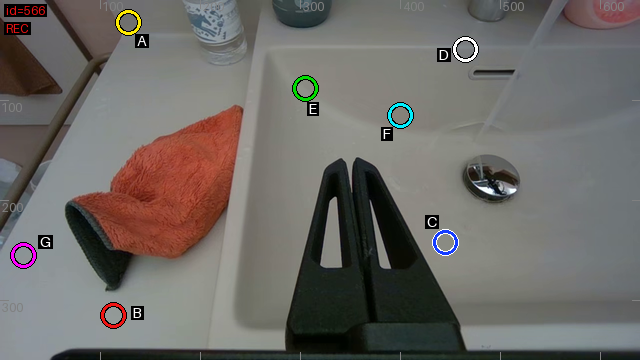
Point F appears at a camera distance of 48.3cm.
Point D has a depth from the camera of 43.6cm.
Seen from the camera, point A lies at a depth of 55.1cm.
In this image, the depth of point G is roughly 35.1cm.
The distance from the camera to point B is 31.3cm.
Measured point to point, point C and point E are 28.6cm apart.
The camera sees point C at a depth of 36.6cm.
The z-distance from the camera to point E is 47.3cm.
